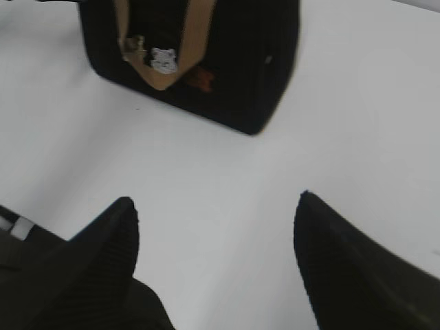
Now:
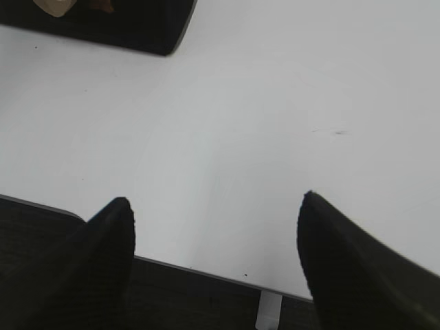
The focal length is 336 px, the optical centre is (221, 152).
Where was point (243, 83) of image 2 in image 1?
[326, 174]
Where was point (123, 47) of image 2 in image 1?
[213, 120]
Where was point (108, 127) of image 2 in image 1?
[189, 201]
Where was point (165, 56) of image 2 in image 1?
[251, 136]
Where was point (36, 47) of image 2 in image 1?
[137, 110]
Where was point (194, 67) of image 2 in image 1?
[278, 149]
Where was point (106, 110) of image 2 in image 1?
[189, 182]
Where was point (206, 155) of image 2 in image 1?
[278, 249]
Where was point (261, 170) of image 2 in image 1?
hidden
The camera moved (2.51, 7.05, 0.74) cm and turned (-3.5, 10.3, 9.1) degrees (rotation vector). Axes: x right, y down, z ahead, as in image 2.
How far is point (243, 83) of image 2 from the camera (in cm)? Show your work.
In image 1: (326, 174)
Lens distortion: small
Corrected for the turn = (326, 174) rotated by (3.5, -10.3, -9.1) degrees = (263, 141)
Shift in y = 141 - 83 = 58 px
Pixels from centre = 141 - 152 = -11 px
Depth = (focal length * move down - pixels from centre * move ahead) / shift = (336 * 7.05 - (-11) * 0.74) / 58 = (2368.8 - (-8.14)) / 58 = 2376.94 / 58 = 41.0 cm
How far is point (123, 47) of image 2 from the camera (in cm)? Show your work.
In image 1: (213, 120)
Lens distortion: small
Corrected for the turn = (213, 120) rotated by (3.5, -10.3, -9.1) degrees = (145, 105)
Shift in y = 105 - 47 = 58 px
Pixels from centre = 105 - 152 = -47 px
Depth = (focal length * move down - pixels from centre * move ahead) / shift = (336 * 7.05 - (-47) * 0.74) / 58 = (2368.8 - (-34.78)) / 58 = 2403.58 / 58 = 41.4 cm
